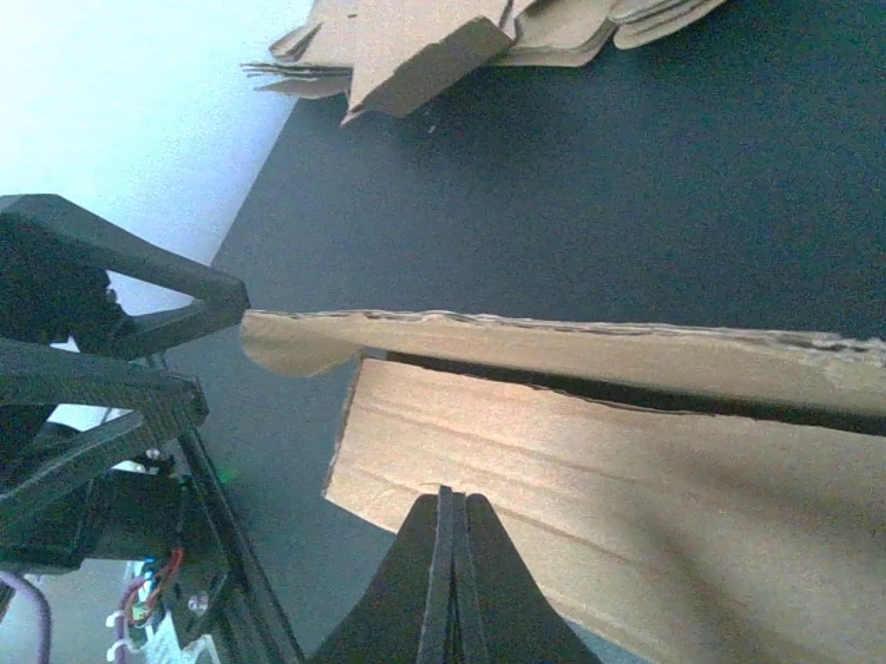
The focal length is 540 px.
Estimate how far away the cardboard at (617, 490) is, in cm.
10.8
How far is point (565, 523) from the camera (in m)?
0.12
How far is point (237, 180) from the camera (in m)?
0.66
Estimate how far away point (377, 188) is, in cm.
40.9
